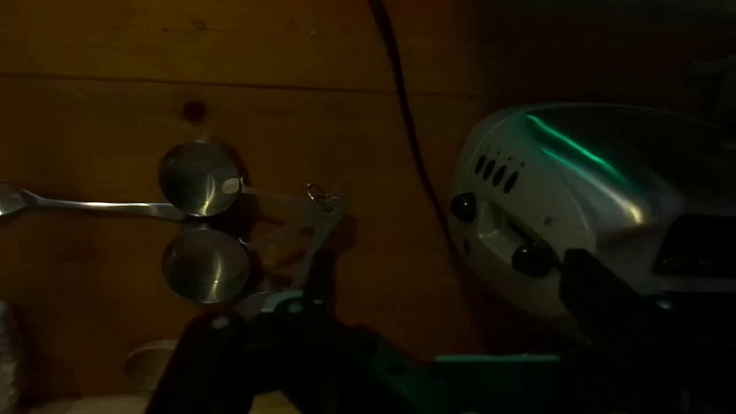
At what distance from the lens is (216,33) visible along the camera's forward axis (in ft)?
1.043

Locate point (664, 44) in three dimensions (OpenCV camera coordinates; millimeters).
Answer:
(258, -145, 371)

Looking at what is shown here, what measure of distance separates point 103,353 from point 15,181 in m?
0.177

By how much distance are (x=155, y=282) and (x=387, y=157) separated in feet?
0.791

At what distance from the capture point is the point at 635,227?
0.778ft

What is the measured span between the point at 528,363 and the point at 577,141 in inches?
8.65

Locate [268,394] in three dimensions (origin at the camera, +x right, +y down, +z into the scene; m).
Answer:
(-0.104, 0.187, 0.426)

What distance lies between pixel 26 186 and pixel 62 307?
117mm

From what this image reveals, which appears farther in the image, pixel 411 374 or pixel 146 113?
pixel 146 113

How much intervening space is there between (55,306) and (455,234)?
0.368m

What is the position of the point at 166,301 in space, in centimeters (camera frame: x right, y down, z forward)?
(-19.3, 8.6, 39.6)

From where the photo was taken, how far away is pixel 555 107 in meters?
0.324

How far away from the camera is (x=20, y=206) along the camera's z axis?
333 millimetres

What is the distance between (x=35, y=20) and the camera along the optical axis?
298mm

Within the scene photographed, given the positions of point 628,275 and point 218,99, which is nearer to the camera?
point 628,275

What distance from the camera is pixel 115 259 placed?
0.373 meters

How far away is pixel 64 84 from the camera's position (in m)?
0.315

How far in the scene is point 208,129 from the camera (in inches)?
13.49

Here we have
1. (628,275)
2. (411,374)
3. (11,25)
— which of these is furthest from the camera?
(11,25)

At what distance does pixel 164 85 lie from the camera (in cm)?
32.6

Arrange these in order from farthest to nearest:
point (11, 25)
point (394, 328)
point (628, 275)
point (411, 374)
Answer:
1. point (394, 328)
2. point (11, 25)
3. point (628, 275)
4. point (411, 374)

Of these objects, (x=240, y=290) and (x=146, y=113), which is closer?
(x=146, y=113)

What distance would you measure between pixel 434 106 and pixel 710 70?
0.835 feet
